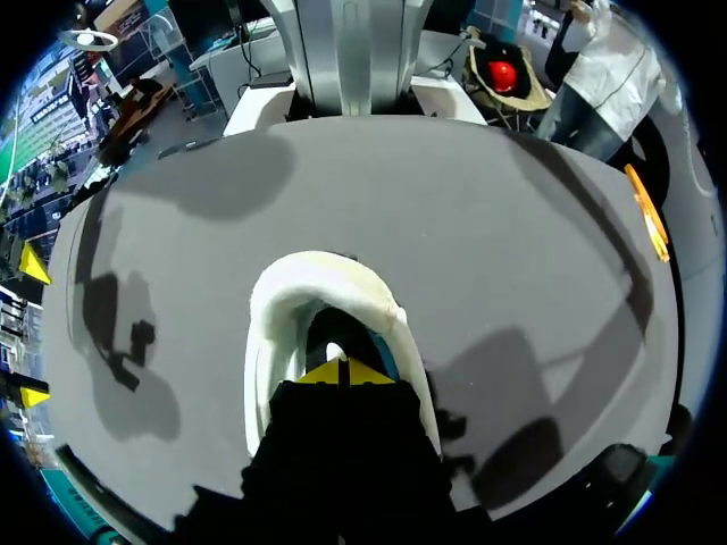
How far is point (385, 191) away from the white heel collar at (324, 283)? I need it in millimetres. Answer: 173 mm
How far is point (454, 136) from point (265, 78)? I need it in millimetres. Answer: 855 mm
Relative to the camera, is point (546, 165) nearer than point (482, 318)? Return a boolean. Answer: false
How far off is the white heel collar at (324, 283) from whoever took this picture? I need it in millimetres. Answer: 67 mm
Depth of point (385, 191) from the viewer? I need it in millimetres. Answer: 217 mm
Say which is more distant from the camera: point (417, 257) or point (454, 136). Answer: point (454, 136)
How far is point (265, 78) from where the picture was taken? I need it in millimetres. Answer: 659 mm
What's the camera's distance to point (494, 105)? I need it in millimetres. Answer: 1023 mm
